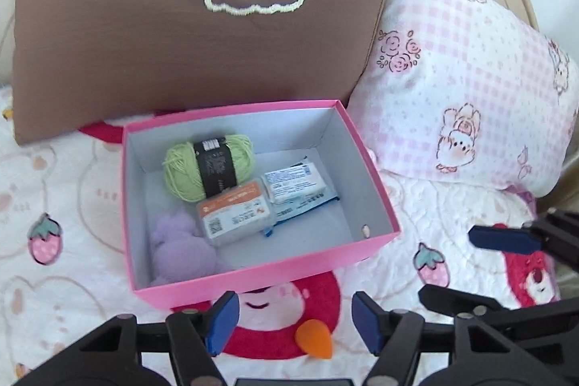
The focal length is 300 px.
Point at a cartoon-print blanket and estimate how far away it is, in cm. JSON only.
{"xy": [49, 221], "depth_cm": 33.0}
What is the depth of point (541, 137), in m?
0.473
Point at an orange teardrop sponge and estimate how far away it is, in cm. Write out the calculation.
Pixel: (316, 339)
Opposite edges: (294, 339), (333, 339)
Span in pixels = 333 - 294 = 39 px
Actual span ~ 4.5 cm
Depth = focal length * actual span / span in pixels = 300 * 4.5 / 39 = 34.6 cm
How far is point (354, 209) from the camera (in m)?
0.409
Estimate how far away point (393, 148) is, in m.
0.450
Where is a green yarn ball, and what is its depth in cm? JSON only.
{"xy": [210, 171], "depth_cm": 34.4}
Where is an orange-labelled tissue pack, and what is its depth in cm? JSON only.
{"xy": [234, 217], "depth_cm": 35.2}
